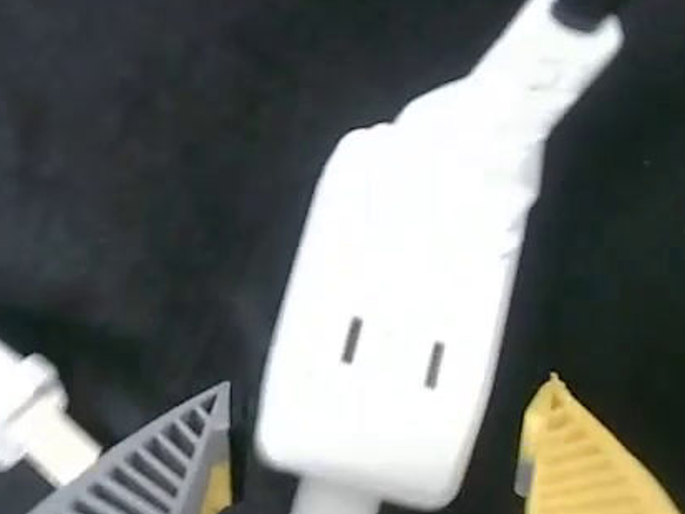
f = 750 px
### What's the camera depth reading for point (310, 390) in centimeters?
Approx. 10.2 centimetres.

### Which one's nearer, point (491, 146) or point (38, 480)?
Point (491, 146).

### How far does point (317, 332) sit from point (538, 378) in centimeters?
Approx. 4.5 centimetres.

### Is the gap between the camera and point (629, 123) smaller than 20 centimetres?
Yes.

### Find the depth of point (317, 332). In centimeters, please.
Approx. 10.3 centimetres.

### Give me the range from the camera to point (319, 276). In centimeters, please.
Approx. 10.4 centimetres.

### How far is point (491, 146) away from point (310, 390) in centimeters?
Approx. 4.1 centimetres.

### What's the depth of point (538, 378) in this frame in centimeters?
Approx. 12.9 centimetres.

